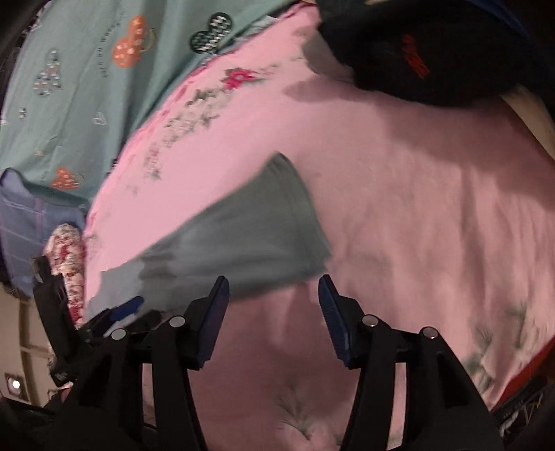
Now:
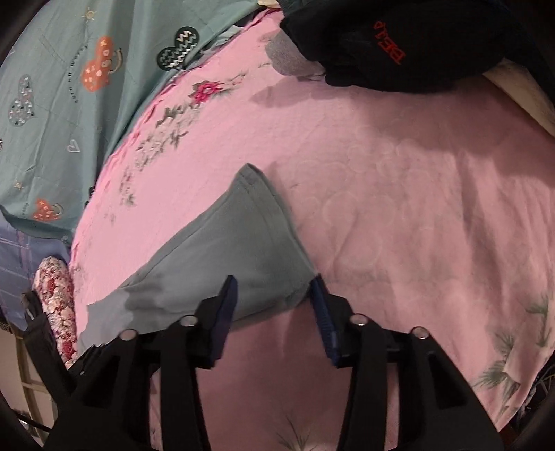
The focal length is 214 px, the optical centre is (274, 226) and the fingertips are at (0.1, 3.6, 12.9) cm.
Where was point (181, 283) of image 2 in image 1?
[202, 256]
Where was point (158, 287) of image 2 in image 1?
[177, 258]
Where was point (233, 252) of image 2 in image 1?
[257, 230]
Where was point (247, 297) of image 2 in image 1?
[265, 269]
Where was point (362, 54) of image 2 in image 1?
[389, 64]
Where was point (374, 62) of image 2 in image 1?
[399, 73]
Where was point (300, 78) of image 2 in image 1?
[331, 78]
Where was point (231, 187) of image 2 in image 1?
[259, 171]
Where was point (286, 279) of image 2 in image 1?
[306, 256]
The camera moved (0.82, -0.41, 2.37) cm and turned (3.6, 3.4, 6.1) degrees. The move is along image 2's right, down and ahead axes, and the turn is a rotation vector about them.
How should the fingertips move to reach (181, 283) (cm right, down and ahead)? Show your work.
Match in image 1: (202, 256)
Lens distortion: too large to triangulate
Estimated depth: about 17.6 cm
Right of the camera: about -8.5 cm
Down from the camera: about 5.2 cm
From the fingertips = (right, down, depth) - fingertips = (-8.5, 5.2, 17.6) - (0.1, 3.6, 12.9) = (-8.6, 1.6, 4.7) cm
Between the fingers? no
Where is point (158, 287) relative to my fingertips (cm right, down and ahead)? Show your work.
Match in image 1: (177, 258)
Lens distortion: too large to triangulate
Estimated depth: about 19.1 cm
Right of the camera: about -12.1 cm
Down from the camera: about 6.3 cm
From the fingertips = (right, down, depth) - fingertips = (-12.1, 6.3, 19.1) - (0.1, 3.6, 12.9) = (-12.2, 2.7, 6.2) cm
Between the fingers? no
